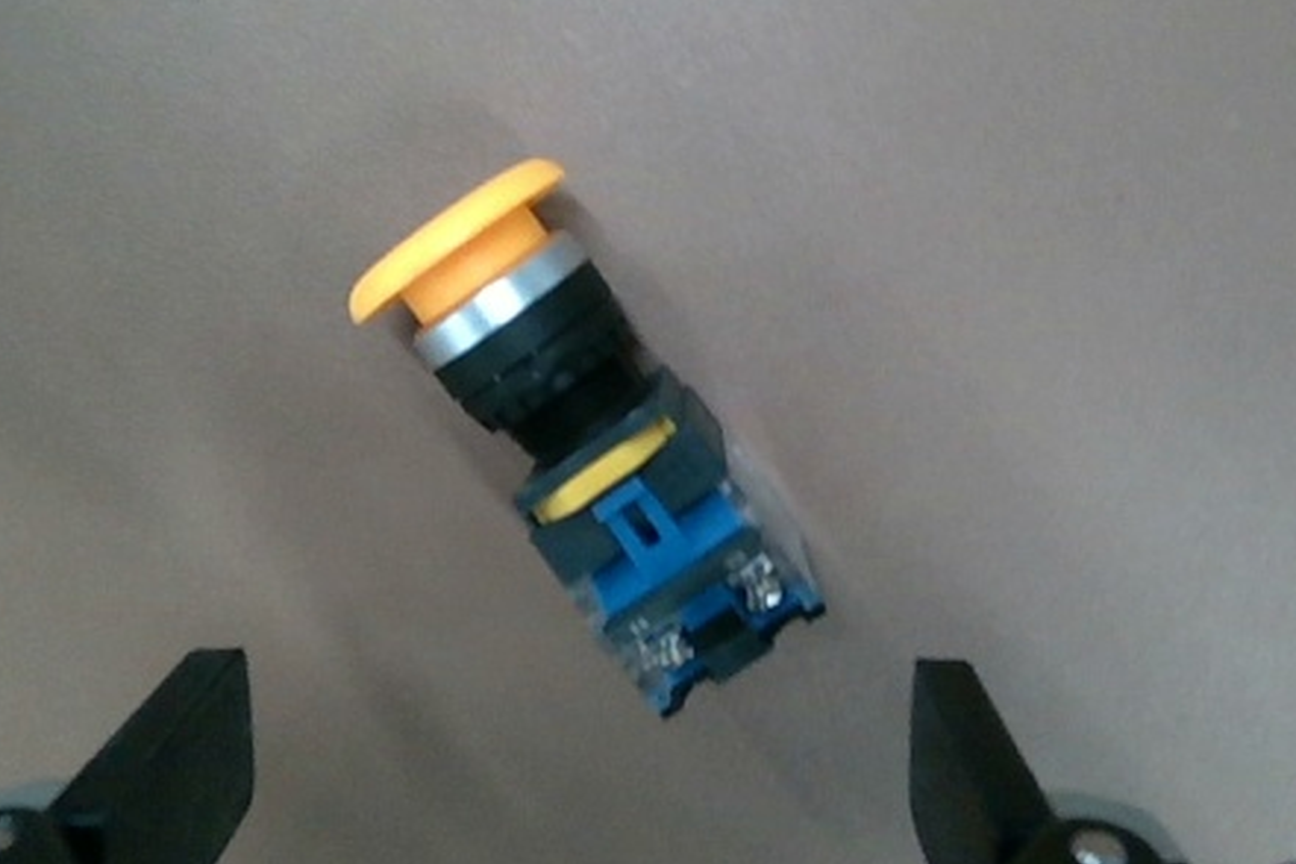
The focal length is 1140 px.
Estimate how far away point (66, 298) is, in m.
0.194
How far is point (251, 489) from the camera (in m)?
0.197
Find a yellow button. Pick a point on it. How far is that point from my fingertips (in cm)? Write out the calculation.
Where the fingertips would meet: at (590, 683), depth ≈ 16.4 cm
Yellow button: at (571, 456), depth ≈ 16.1 cm
Forward = object depth - fingertip depth = 16.1 - 16.4 = -0.3 cm
Right of the fingertips ≈ -0.2 cm
Down from the fingertips ≈ -3.3 cm
Distance = sqrt(forward^2 + right^2 + down^2) = sqrt((-0.3)^2 + (-0.2)^2 + (-3.3)^2) = 3.3 cm
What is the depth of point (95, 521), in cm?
19.7
